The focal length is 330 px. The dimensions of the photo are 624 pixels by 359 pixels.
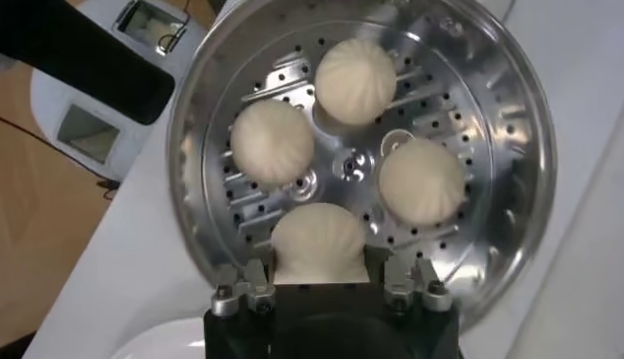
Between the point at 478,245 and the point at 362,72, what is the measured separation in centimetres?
19.3

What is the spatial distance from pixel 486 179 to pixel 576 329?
29.9 centimetres

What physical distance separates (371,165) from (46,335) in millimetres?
498

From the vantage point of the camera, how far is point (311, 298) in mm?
154

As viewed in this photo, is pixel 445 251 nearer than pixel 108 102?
Yes

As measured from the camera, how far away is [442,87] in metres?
0.33

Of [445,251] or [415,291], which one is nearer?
[415,291]

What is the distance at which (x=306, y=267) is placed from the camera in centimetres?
23.1

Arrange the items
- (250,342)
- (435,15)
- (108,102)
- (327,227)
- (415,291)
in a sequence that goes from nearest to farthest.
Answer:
(250,342)
(415,291)
(327,227)
(435,15)
(108,102)

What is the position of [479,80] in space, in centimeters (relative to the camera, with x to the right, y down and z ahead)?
(15.9, -9.4, 30.7)

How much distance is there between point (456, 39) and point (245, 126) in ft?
0.67

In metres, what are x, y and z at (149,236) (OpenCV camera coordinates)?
(-0.230, 0.080, 0.455)

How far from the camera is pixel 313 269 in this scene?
23.0 centimetres

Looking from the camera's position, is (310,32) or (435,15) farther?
(310,32)

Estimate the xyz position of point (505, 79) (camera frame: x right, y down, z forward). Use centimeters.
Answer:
(16.4, -8.5, 27.4)

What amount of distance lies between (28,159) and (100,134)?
16.87 inches

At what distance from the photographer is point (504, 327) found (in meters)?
0.46

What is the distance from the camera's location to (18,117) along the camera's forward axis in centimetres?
122.9

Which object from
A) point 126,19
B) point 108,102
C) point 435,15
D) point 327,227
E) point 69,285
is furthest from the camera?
point 126,19

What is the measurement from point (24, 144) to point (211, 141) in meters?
1.35

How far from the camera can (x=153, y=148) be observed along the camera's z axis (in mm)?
465

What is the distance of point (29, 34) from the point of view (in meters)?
0.67

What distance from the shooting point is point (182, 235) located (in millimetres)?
234
